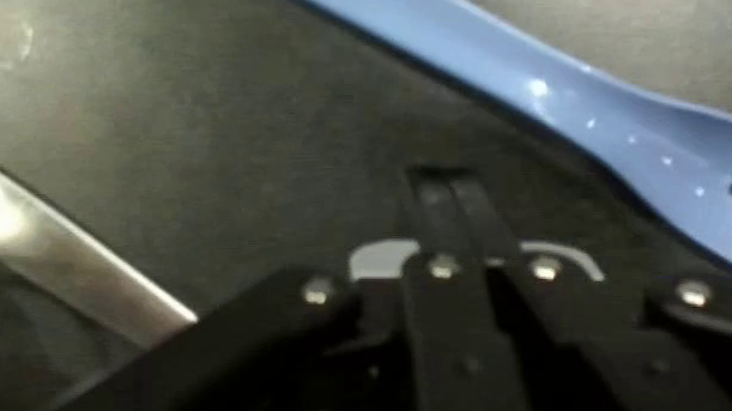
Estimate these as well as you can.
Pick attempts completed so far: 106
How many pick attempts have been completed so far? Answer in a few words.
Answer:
106 pick attempts
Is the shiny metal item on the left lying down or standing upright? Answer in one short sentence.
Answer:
It is lying down on the dark surface.
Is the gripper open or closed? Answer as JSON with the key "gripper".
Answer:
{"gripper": "closed"}
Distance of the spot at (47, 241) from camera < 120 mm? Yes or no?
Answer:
no
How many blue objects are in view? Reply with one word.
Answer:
One
